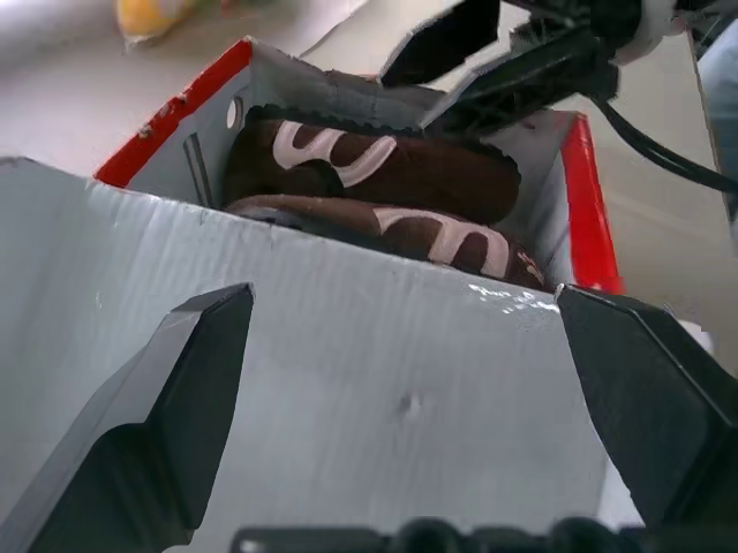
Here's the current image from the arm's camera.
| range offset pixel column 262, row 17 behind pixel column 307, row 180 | 0.178 m |
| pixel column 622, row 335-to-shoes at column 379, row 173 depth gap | 0.123 m |
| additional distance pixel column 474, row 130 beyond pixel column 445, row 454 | 0.051 m |
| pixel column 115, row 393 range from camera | 0.063 m |
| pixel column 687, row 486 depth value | 0.062 m |
